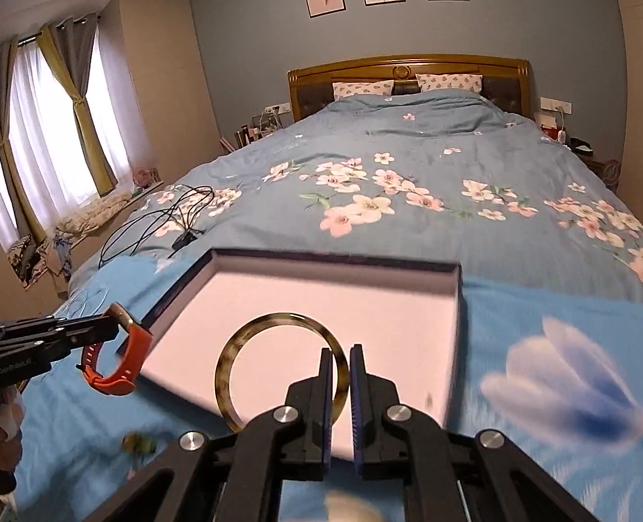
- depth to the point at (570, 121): 142.0 cm
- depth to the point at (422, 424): 6.6 cm
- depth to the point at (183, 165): 246.4 cm
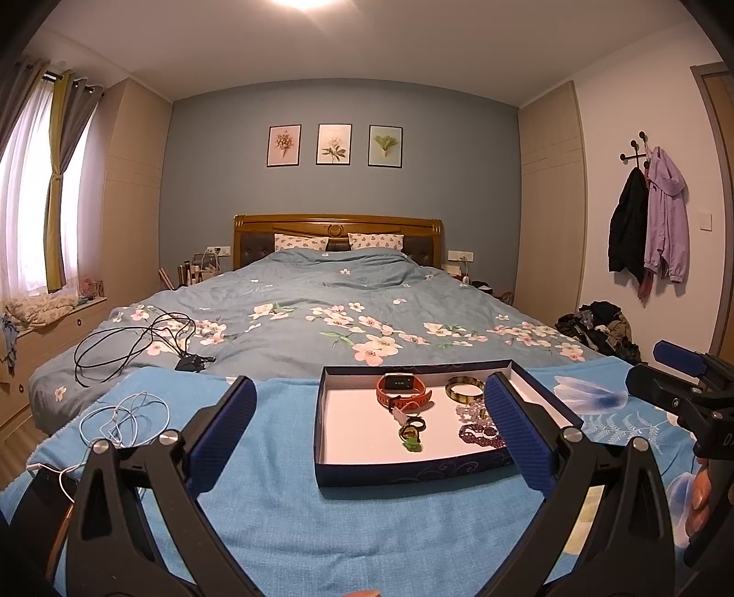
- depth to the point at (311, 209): 230.4 cm
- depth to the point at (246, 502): 17.3 cm
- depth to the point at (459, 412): 32.2 cm
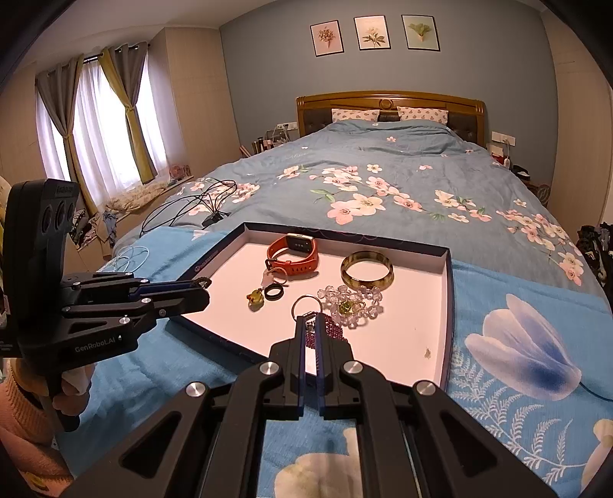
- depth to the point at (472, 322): 19.0 cm
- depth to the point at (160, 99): 171.4 cm
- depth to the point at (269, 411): 6.7 cm
